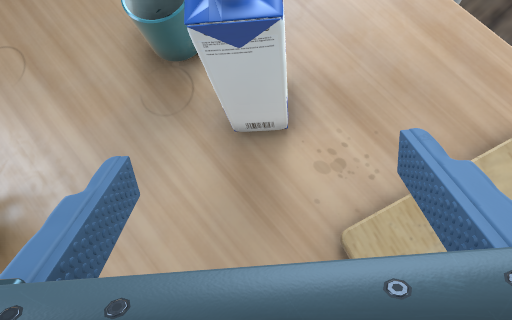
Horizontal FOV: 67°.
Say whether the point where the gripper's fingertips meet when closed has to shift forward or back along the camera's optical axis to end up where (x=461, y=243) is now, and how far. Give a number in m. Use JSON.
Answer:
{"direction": "back", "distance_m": 0.054}

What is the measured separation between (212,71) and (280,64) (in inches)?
2.22

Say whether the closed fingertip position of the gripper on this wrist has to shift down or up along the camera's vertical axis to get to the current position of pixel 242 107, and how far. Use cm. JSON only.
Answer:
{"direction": "up", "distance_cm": 5.5}

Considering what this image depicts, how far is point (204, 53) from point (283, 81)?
0.265 feet

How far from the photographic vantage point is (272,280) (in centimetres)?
7.3

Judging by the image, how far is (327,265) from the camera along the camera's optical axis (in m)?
0.075

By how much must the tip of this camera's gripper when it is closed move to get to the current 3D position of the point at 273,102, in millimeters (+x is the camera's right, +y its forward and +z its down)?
(14, 222, -59)

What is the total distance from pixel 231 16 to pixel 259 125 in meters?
0.200

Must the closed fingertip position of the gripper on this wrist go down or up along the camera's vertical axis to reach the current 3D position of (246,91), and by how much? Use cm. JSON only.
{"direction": "up", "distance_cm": 6.5}

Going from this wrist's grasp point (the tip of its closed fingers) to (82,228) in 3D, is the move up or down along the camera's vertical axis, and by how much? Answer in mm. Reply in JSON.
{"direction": "down", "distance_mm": 20}

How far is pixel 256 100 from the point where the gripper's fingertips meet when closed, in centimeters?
22.3

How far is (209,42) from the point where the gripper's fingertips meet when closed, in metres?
0.149

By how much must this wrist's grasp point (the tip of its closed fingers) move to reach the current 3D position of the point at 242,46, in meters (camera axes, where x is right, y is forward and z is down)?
(-0.013, 0.120, -0.085)

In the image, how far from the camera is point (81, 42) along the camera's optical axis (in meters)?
0.527

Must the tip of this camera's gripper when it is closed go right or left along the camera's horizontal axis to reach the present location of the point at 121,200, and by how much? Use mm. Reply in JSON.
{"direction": "left", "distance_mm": 56}

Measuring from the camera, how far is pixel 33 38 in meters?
0.536

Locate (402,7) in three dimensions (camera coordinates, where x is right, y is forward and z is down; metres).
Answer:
(0.186, 0.494, -0.194)

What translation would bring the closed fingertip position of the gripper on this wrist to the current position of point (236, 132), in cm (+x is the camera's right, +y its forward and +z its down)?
(-2.7, 30.8, -3.5)

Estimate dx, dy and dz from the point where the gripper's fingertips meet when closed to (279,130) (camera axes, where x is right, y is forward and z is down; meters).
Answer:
(0.025, 0.303, -0.037)

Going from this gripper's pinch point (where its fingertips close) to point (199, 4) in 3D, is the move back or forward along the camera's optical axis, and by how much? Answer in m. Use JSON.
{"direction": "forward", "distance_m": 0.098}
